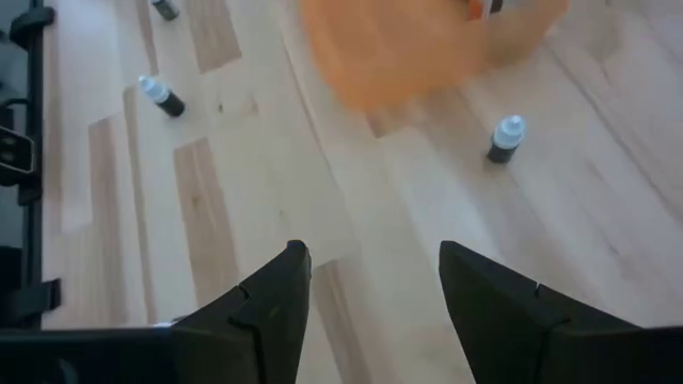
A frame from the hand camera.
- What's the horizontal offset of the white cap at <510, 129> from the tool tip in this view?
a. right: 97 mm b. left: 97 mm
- a.
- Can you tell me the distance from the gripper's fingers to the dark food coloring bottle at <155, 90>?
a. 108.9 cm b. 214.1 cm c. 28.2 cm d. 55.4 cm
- c.
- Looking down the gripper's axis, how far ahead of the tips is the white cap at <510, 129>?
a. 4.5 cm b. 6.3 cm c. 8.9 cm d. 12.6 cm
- d.
